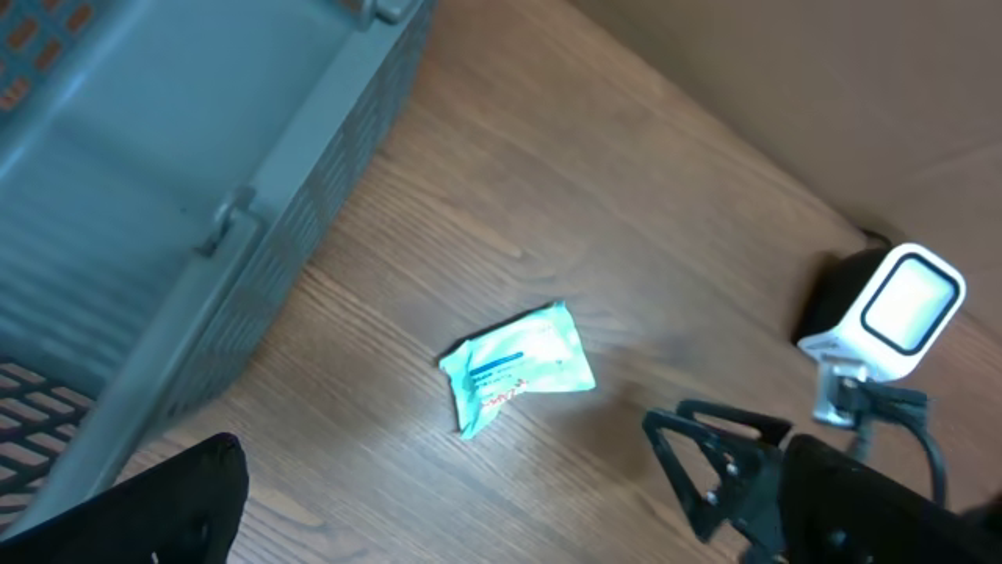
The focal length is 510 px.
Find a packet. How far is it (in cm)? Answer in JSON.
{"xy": [517, 368], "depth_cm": 43.3}
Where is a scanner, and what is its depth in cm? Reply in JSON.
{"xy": [885, 314], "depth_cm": 47.0}
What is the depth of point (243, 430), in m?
0.401
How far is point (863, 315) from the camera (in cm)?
46.8
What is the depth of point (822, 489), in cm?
7.9
